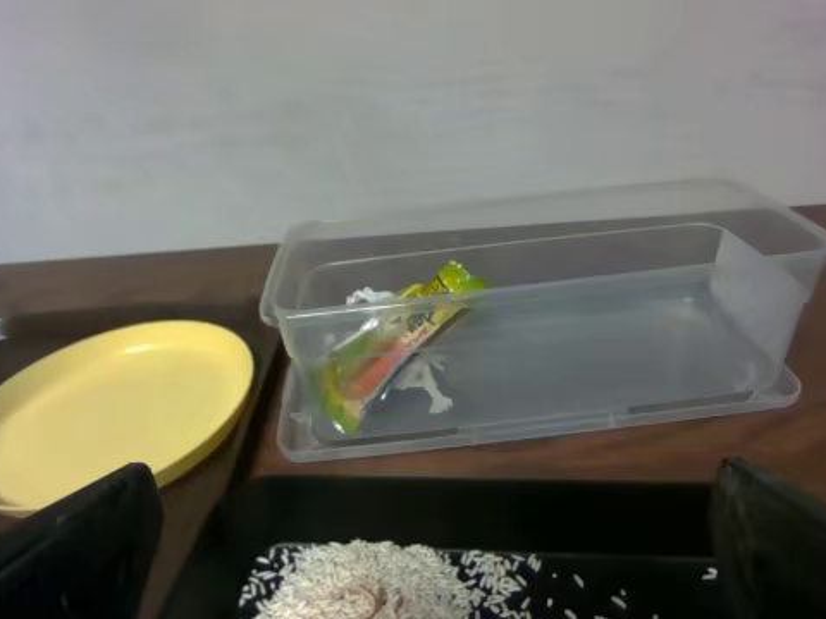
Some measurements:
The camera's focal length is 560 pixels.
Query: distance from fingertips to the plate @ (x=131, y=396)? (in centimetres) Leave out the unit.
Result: 37.0
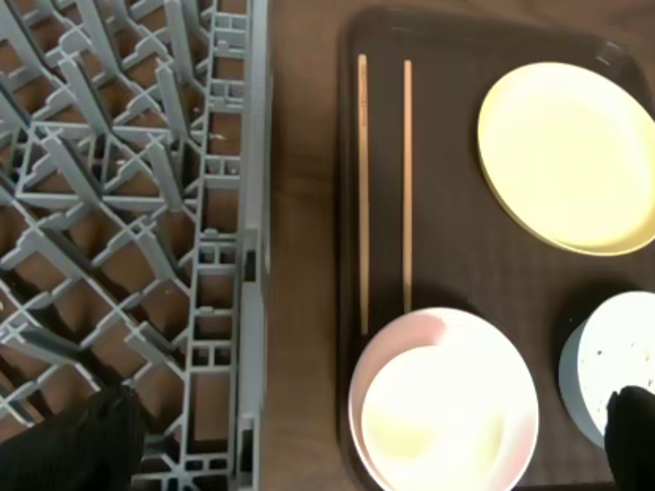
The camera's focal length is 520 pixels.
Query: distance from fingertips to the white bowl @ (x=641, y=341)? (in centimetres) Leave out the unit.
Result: 37.3
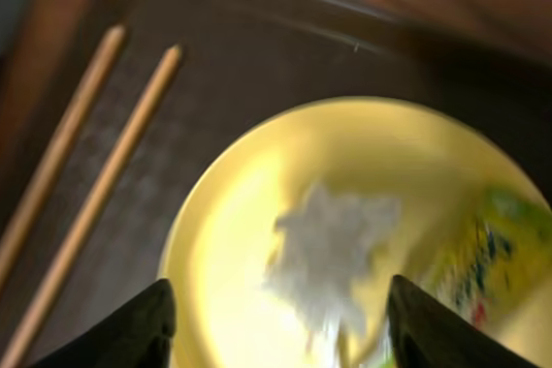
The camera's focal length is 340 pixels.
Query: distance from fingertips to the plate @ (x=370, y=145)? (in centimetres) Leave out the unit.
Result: 11.1
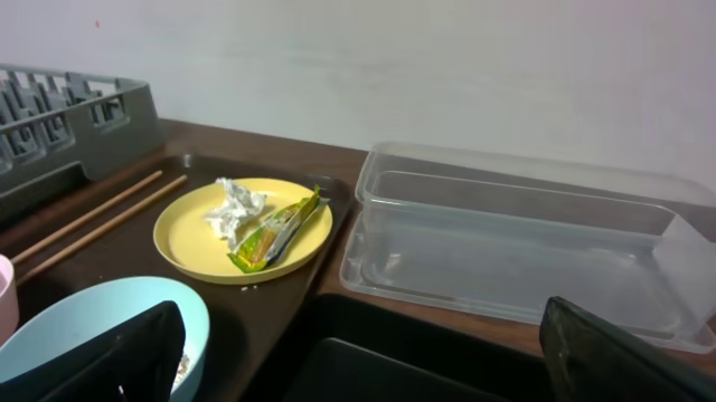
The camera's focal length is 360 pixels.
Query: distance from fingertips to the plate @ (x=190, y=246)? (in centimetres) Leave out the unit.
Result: 33.0
